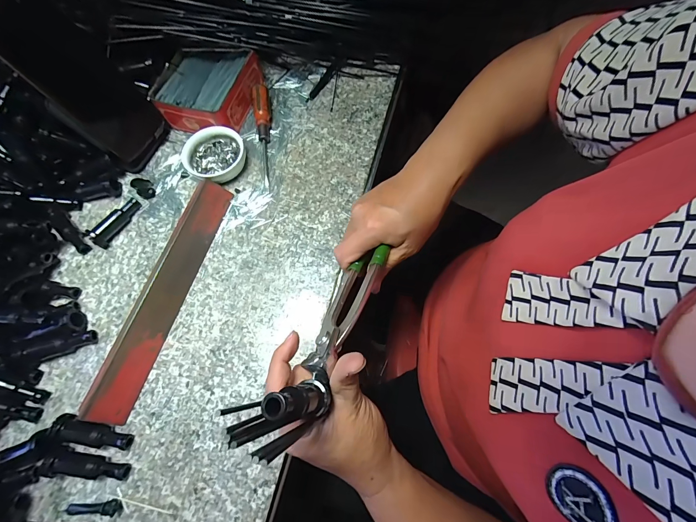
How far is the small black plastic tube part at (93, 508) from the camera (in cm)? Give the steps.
Edge pixels: (65, 513), (123, 506)
Real span across the line of sight ≈ 4.9 cm
Span in pixels = √((123 - 65)² + (513 - 506)²) = 58 px
Focal length ≈ 320 px
Distance = focal length × real span / span in pixels = 320 × 4.9 / 58 = 27.0 cm
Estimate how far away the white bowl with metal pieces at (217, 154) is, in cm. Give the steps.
Edge pixels: (180, 155), (246, 155)
Real span across the line of sight ≈ 8.1 cm
Span in pixels = 246 - 180 = 66 px
Distance = focal length × real span / span in pixels = 320 × 8.1 / 66 = 39.3 cm
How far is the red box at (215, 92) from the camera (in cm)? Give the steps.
Edge pixels: (156, 82), (264, 82)
Real span across the line of sight ≈ 14.2 cm
Span in pixels = 264 - 156 = 108 px
Distance = focal length × real span / span in pixels = 320 × 14.2 / 108 = 42.1 cm
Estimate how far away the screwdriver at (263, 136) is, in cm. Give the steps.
Edge pixels: (254, 85), (269, 190)
Real span across the line of sight ≈ 13.3 cm
Span in pixels = √((269 - 254)² + (190 - 85)²) = 106 px
Distance = focal length × real span / span in pixels = 320 × 13.3 / 106 = 40.2 cm
